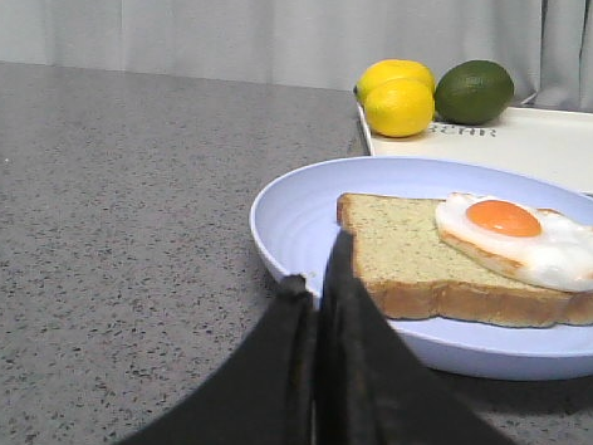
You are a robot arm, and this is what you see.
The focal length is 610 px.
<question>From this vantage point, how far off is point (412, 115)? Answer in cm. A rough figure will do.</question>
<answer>55 centimetres</answer>
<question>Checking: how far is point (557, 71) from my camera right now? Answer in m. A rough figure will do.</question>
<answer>0.75 metres</answer>
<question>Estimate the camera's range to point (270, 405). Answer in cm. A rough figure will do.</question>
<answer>7 centimetres</answer>
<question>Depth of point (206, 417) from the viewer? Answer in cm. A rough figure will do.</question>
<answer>7 centimetres</answer>
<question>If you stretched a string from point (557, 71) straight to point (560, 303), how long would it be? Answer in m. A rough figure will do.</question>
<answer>0.56 metres</answer>
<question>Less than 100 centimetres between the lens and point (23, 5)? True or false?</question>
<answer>true</answer>
